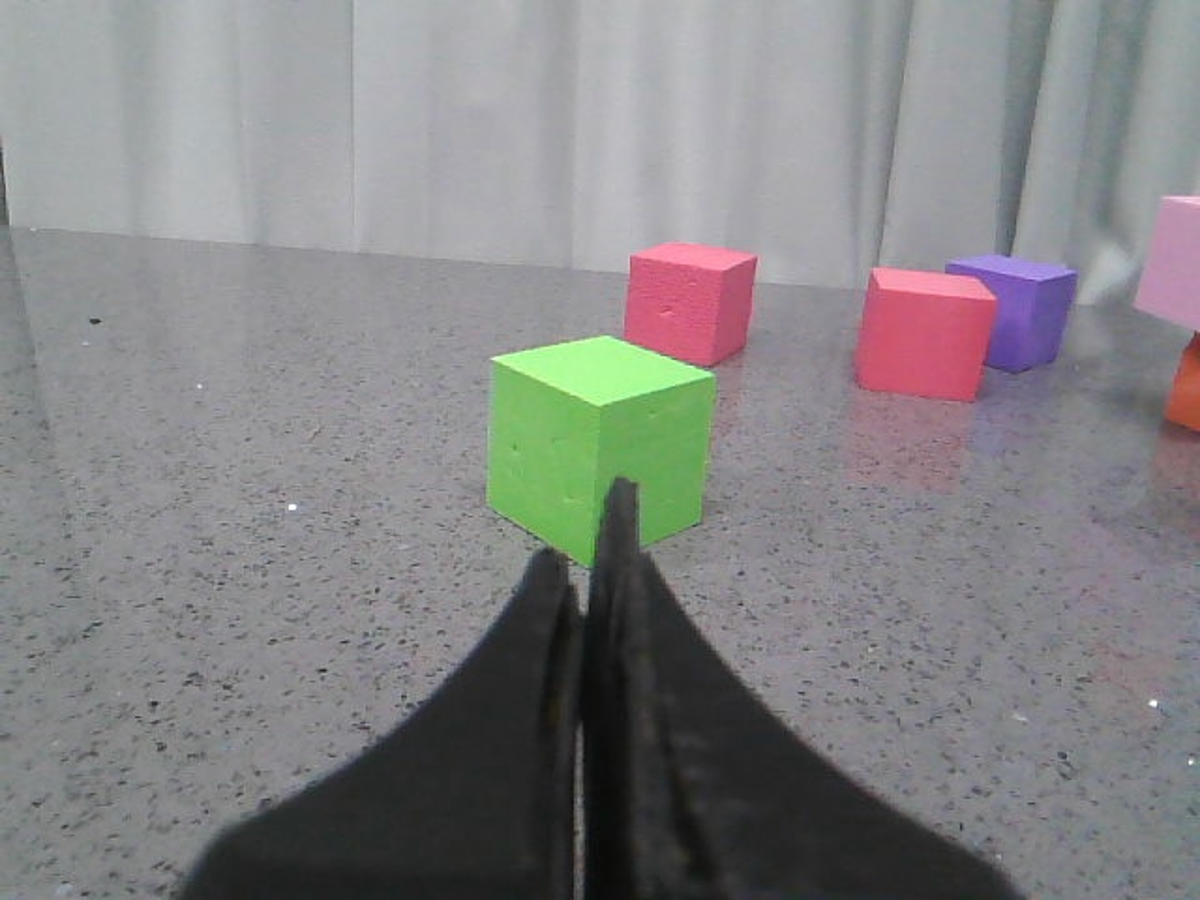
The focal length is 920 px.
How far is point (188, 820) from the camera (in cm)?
20.8
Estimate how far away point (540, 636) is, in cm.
9.7
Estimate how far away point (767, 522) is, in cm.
36.4
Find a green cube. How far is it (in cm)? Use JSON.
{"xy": [600, 447], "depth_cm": 30.6}
